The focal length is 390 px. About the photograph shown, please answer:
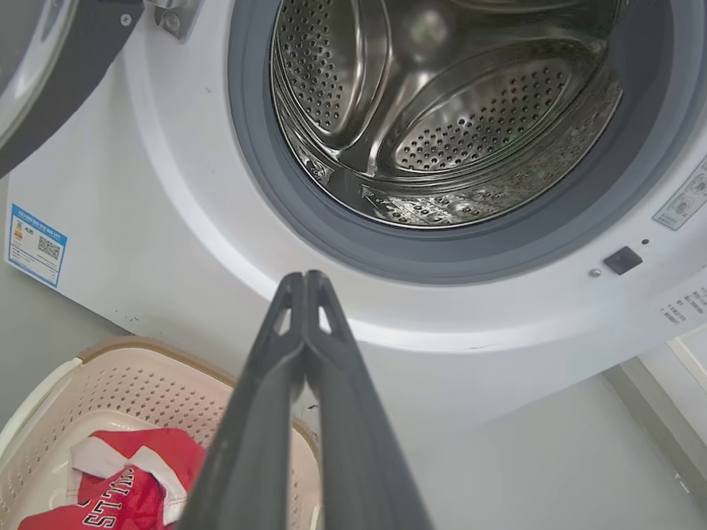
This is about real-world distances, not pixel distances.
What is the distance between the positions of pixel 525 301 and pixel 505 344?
0.050 meters

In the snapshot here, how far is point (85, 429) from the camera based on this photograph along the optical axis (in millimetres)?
432

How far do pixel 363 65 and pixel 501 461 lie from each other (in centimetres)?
83.7

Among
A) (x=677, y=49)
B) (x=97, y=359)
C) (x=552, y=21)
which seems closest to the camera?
(x=677, y=49)

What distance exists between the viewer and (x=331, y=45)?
63.6 centimetres

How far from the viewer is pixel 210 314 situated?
0.458m

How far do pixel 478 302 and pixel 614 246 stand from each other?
12.6 cm

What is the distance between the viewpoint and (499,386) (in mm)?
465

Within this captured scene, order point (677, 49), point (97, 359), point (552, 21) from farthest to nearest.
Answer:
1. point (552, 21)
2. point (97, 359)
3. point (677, 49)

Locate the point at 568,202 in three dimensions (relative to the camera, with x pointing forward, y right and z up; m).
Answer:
(0.363, 0.187, 0.055)

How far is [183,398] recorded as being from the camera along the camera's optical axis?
448mm

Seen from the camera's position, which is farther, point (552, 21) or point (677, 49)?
point (552, 21)

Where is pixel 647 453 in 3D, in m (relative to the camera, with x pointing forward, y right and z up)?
(1.315, 0.924, -0.595)

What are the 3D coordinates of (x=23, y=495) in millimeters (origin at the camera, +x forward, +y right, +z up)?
(360, -334, -235)

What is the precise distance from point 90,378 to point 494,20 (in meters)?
0.718

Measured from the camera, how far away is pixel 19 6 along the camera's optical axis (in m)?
0.130

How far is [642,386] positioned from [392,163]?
1.421 meters

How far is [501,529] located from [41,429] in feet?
2.575

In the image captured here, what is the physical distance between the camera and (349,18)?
1.996 ft

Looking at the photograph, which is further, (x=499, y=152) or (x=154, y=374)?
(x=499, y=152)

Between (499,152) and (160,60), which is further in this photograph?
(499,152)

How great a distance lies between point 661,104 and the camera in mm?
286

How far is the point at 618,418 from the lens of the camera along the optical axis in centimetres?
134.4
